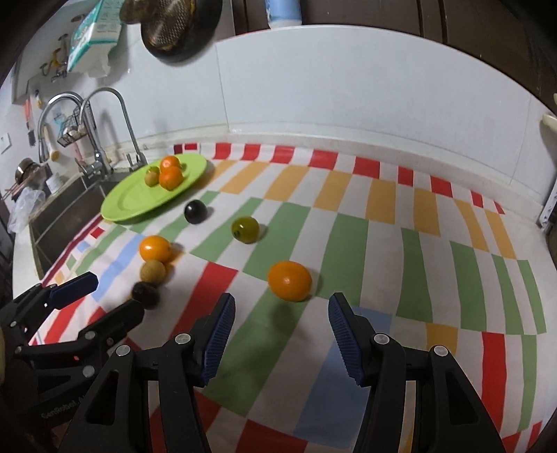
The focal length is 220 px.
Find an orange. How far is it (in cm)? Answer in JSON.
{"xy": [290, 281], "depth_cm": 15.6}
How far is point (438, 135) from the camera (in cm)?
25.1
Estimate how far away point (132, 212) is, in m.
0.269
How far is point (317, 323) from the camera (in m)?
0.153
